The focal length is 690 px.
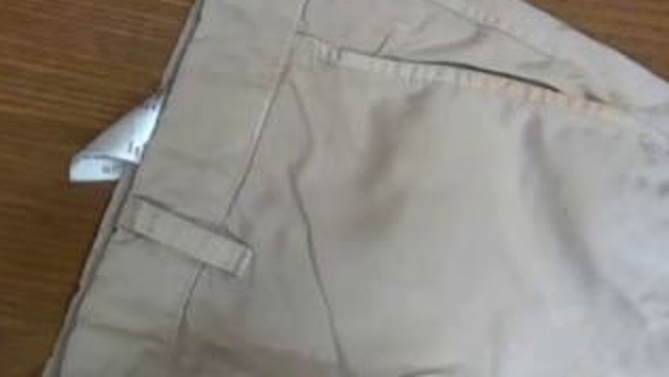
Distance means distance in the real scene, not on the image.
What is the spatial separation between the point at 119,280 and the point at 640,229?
0.736ft

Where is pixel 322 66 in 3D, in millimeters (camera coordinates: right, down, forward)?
(-5, -52, 304)

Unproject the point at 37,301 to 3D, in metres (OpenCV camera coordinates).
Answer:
(-0.122, 0.046, 0.273)

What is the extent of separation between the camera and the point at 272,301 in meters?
0.29

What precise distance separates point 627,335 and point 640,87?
114 mm

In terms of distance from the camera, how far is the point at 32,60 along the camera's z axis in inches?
11.10

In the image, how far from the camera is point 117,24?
0.951 ft

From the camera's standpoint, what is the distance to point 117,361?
0.900ft

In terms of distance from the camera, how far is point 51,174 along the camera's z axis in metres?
0.28

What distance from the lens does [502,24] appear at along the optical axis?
0.32 m

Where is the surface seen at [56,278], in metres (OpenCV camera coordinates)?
(-0.115, 0.037, 0.276)

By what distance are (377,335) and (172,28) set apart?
0.517 ft

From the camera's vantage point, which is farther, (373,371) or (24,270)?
(373,371)

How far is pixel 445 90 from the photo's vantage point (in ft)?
1.02

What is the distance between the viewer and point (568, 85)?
322mm

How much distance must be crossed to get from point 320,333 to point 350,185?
6.5 centimetres

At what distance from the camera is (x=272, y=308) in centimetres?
29.0

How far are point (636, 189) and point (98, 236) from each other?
0.769 ft

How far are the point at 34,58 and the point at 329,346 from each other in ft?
0.56

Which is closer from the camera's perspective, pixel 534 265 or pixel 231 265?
pixel 231 265

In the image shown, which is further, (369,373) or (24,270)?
(369,373)
